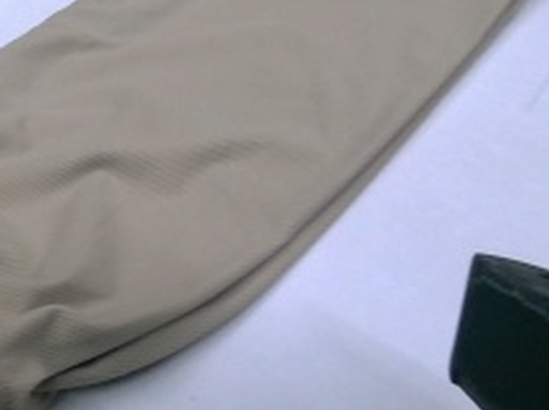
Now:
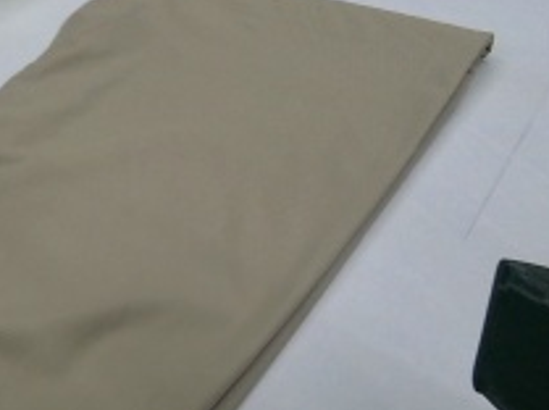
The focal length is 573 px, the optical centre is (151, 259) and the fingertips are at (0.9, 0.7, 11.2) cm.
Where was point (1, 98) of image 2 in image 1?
out of view
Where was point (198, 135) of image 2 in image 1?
[278, 29]
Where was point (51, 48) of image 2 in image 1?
out of view
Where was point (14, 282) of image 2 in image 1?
[127, 126]
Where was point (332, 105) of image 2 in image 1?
[400, 8]
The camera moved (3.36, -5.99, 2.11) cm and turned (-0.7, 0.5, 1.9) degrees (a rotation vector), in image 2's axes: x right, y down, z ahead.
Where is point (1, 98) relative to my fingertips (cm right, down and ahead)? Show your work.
In image 1: out of view, so can't triangulate
Depth ≈ 27.8 cm
Right of the camera = (x - centre x) × depth / focal length = (1 - 151) × 27.8 / 573 = -7.3 cm
Down from the camera = (y - centre y) × depth / focal length = (98 - 259) × 27.8 / 573 = -7.8 cm
Offset = (right, down, depth) - fingertips = (-7.3, -7.8, 27.8) - (0.9, 0.7, 11.2) = (-8.2, -8.5, 16.6) cm
If I closed now, would that point be between the fingertips? no
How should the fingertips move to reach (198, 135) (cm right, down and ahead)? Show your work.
In image 1: (278, 29)
Lens distortion: small
Without the rotation = (278, 29) rotated by (0.7, -0.5, -1.9) degrees = (266, 17)
Parallax in y = 17 - 135 = -118 px
Pixels from centre = 17 - 259 = -242 px
Depth = (focal length × move down - pixels from centre × move ahead) / parallax = (573 × (-5.99) - (-242) × 2.11) / (-118) = (-3432.27 - (-510.62)) / (-118) = -2921.65 / (-118) = 24.8 cm
Right of the camera = (x - centre x) × depth / focal length = (198 - 151) × 24.8 / 573 = 2.0 cm
Down from the camera = (y - centre y) × depth / focal length = (135 - 259) × 24.8 / 573 = -5.4 cm
Offset = (right, down, depth) - fingertips = (2.0, -5.4, 24.8) - (0.9, 0.7, 11.2) = (1.1, -6.1, 13.6) cm
If I closed now, would that point be between the fingertips? no
